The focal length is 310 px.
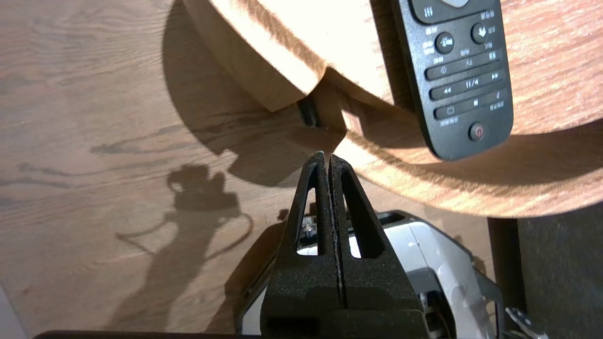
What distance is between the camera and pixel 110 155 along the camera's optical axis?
701mm

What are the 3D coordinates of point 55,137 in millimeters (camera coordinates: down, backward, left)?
(-80, -674, 553)

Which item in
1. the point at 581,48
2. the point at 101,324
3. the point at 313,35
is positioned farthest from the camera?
the point at 101,324

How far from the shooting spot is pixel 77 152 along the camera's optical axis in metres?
0.687

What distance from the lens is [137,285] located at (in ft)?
2.461

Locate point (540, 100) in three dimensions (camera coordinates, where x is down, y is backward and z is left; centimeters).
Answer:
(-4.4, -18.5, -14.4)

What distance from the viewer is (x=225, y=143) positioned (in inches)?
29.29

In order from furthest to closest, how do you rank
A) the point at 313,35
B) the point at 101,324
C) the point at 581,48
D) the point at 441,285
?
the point at 101,324 → the point at 441,285 → the point at 581,48 → the point at 313,35

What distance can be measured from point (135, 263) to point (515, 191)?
0.806 metres

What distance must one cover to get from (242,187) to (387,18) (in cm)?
66.6

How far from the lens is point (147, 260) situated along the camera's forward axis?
2.451ft

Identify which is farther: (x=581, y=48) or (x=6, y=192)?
(x=6, y=192)

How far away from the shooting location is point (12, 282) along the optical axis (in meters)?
0.696

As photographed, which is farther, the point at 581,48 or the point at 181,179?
the point at 181,179

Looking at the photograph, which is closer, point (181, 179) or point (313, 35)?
point (313, 35)

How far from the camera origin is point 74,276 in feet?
2.362

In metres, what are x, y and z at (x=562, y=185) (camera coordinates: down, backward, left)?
(0.007, -0.181, -0.154)

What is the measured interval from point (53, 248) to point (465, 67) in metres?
0.895

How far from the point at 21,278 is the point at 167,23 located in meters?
0.677

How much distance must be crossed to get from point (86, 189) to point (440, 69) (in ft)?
2.634

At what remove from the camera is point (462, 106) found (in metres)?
0.140

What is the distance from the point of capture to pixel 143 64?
2.261 ft

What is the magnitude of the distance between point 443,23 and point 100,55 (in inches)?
30.23
